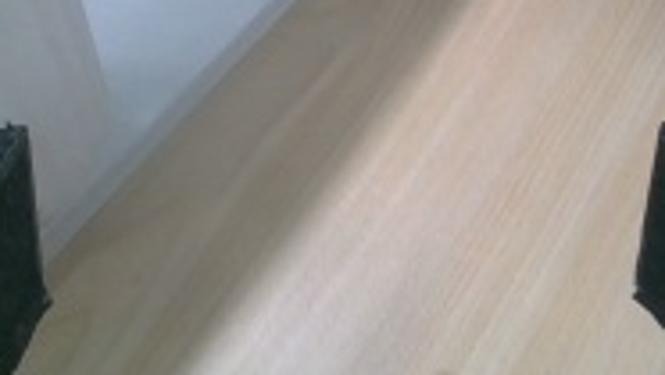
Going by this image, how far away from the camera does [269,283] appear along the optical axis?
0.21 meters

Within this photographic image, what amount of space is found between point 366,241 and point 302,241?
1.8 cm

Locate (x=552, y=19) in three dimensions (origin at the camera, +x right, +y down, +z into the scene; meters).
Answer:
(0.074, -0.057, 0.266)

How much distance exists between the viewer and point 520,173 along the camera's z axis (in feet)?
0.76

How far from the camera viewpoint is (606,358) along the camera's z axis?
0.20 metres

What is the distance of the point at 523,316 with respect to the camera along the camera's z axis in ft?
0.69

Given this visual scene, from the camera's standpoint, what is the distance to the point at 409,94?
0.808 ft

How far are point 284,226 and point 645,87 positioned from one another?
0.407ft

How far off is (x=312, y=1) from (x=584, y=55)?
0.09 meters

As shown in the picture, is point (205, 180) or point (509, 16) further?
point (509, 16)

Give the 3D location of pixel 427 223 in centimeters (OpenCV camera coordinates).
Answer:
(2.6, 1.0, 22.2)

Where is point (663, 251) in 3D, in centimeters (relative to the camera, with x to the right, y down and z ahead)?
(4.0, 0.8, 9.9)

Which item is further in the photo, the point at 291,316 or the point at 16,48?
the point at 291,316

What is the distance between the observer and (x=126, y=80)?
226 mm

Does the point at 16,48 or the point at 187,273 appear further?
the point at 187,273

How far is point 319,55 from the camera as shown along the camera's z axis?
10.01 inches

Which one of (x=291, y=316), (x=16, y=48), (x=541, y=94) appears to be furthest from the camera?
(x=541, y=94)

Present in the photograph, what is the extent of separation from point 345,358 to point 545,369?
4.9cm

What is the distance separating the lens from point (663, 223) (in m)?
0.10

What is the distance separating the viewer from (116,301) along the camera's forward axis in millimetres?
205

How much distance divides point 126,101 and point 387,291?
91 millimetres

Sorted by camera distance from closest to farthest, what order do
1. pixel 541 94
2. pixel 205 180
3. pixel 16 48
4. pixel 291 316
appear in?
pixel 16 48 → pixel 291 316 → pixel 205 180 → pixel 541 94

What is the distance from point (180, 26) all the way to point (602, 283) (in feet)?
0.47
